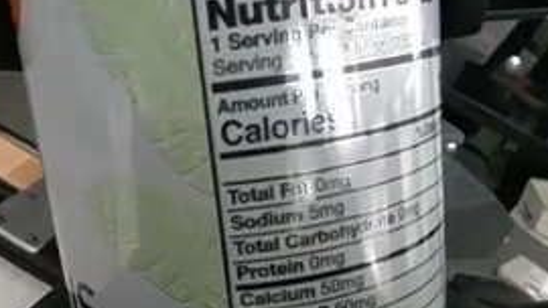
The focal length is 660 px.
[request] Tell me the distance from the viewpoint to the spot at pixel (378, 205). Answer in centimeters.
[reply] 7.2
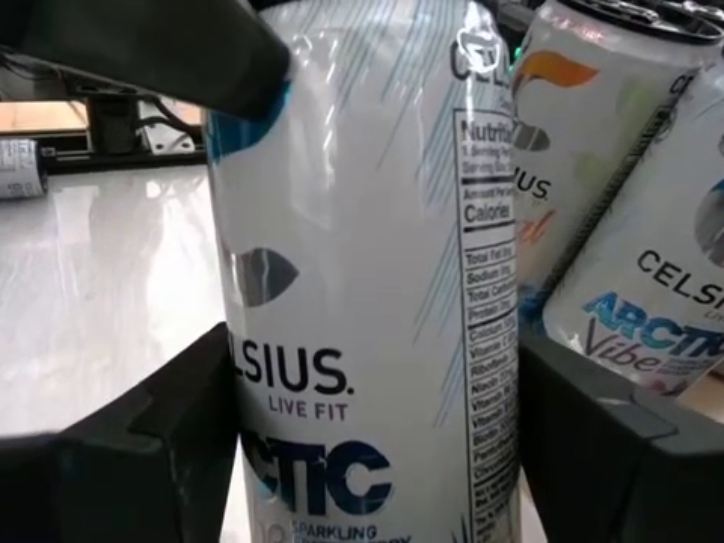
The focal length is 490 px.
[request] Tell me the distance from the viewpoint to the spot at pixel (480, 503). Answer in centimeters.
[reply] 8.1
